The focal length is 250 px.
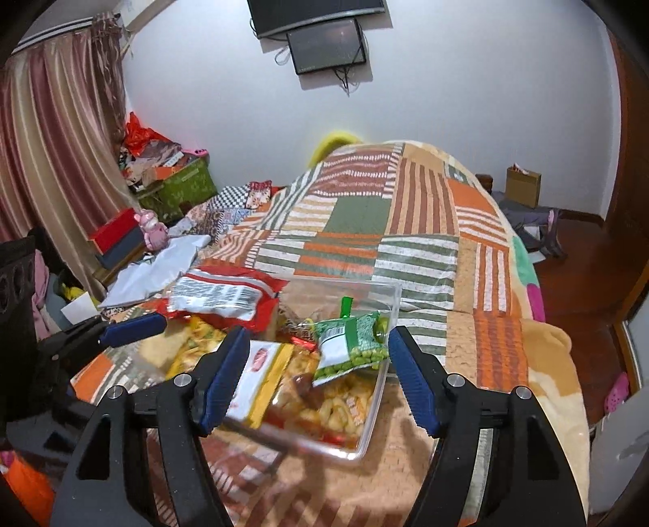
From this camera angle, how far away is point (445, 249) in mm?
338

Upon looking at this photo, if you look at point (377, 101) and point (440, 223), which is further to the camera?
point (377, 101)

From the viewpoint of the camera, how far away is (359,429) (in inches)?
5.85

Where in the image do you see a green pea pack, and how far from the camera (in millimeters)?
(349, 345), 162 millimeters

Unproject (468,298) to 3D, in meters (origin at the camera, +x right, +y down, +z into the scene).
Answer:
(0.210, 0.040, 0.302)

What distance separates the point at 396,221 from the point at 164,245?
0.98 meters

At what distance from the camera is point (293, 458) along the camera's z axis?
16.8 cm

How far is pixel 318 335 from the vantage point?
198 mm

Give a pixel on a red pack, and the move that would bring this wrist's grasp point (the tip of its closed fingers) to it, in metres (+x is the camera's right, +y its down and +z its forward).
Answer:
(219, 294), offset (-0.084, -0.015, 0.072)

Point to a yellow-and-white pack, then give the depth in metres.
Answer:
(260, 377), 0.159 metres

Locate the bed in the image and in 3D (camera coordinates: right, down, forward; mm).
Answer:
(365, 219), at (85, -87, 433)

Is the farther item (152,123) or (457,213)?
(152,123)

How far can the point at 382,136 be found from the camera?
1.28 metres

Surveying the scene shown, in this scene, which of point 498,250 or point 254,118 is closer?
point 498,250

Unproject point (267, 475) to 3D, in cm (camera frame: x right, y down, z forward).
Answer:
(-4.2, 17.4, 15.5)

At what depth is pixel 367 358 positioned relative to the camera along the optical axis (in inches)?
6.08

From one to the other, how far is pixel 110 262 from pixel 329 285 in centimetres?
115.8

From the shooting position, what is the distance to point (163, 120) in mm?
1452

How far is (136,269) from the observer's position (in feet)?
2.65

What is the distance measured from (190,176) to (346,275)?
1.59 metres

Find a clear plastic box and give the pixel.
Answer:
(366, 420)

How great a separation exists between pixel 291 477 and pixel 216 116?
6.127 feet
